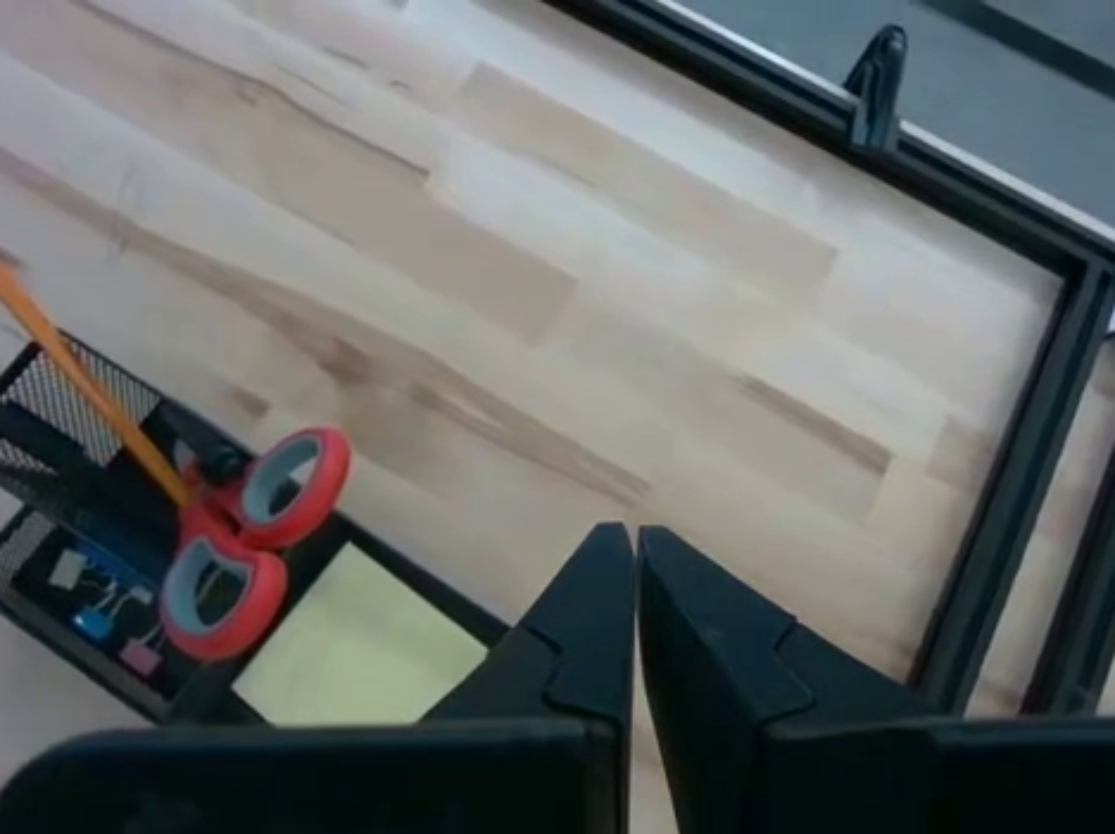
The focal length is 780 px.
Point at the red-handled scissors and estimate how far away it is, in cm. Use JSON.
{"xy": [234, 526], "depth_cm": 24.5}
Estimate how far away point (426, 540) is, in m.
0.363
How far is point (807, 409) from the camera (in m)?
0.395
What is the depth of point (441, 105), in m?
0.421
